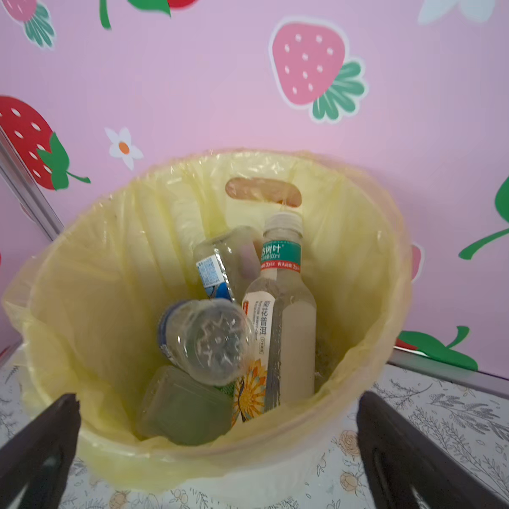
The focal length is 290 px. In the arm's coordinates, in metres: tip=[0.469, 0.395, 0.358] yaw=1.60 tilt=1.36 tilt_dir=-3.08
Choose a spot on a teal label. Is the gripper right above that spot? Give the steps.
Teal label: pixel (282, 252)
Going straight down, the gripper lands at: (231, 453)
Error right in the image ≈ 0.052 m
Error up in the image ≈ 0.172 m
Image right, in the arm's axes = (cos(yaw), sin(yaw)) = (cos(1.60), sin(1.60)) = (-0.029, 1.000)
Image up, in the arm's axes = (-sin(yaw), cos(yaw)) = (-1.000, -0.029)
Move = error right × image right + error up × image up = 0.052 × (-0.029, 1.000) + 0.172 × (-1.000, -0.029) = (-0.174, 0.047) m
Target = tip + move = (0.469, 0.395) + (-0.174, 0.047) = (0.295, 0.442) m
Distance to move = √((-0.174)² + 0.047²) = 0.180 m
Lined up (within 0.02 m)? 0.180 ≥ 0.02, so no
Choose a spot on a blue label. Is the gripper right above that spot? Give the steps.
Blue label: pixel (211, 270)
Going straight down, the gripper lands at: (231, 453)
Error right in the image ≈ -0.023 m
Error up in the image ≈ 0.187 m
Image right, in the arm's axes = (cos(yaw), sin(yaw)) = (cos(1.60), sin(1.60)) = (-0.029, 1.000)
Image up, in the arm's axes = (-sin(yaw), cos(yaw)) = (-1.000, -0.029)
Move = error right × image right + error up × image up = -0.023 × (-0.029, 1.000) + 0.187 × (-1.000, -0.029) = (-0.186, -0.028) m
Target = tip + move = (0.469, 0.395) + (-0.186, -0.028) = (0.283, 0.367) m
Distance to move = √((-0.186)² + (-0.028)²) = 0.188 m
Lined up (within 0.02 m)? 0.188 ≥ 0.02, so no
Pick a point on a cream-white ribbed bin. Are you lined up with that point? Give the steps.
Cream-white ribbed bin: pixel (89, 308)
Going straight down, the gripper lands at: (231, 453)
Error right in the image ≈ -0.133 m
Error up in the image ≈ 0.132 m
Image right, in the arm's axes = (cos(yaw), sin(yaw)) = (cos(1.60), sin(1.60)) = (-0.029, 1.000)
Image up, in the arm's axes = (-sin(yaw), cos(yaw)) = (-1.000, -0.029)
Move = error right × image right + error up × image up = -0.133 × (-0.029, 1.000) + 0.132 × (-1.000, -0.029) = (-0.128, -0.137) m
Target = tip + move = (0.469, 0.395) + (-0.128, -0.137) = (0.341, 0.258) m
Distance to move = √((-0.128)² + (-0.137)²) = 0.187 m
Lined up (within 0.02 m)? 0.187 ≥ 0.02, so no
